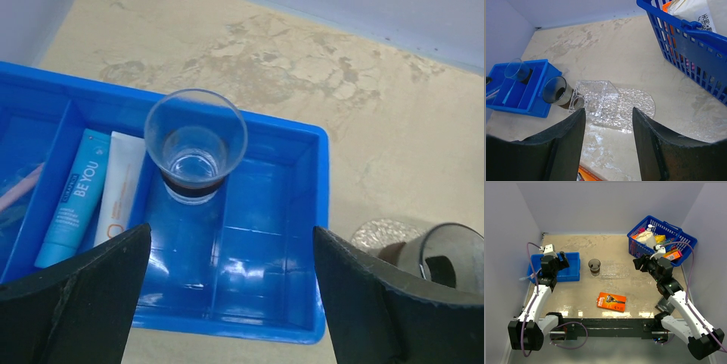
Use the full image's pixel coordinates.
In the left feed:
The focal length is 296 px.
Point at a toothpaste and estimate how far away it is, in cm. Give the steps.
Position in the image: (72, 202)
Endpoints: (61, 196), (94, 209)
Size in the image = √((94 - 61)² + (209 - 196)²) = 35 px
Actual size ≈ 3.3 cm
Distance from the camera = focal length · actual size / size in the image = 296 · 3.3 / 35 = 27.9 cm
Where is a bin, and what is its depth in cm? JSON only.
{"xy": [264, 190], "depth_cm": 35.2}
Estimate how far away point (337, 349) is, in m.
0.109
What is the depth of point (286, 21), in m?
0.454
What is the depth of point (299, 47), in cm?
44.1
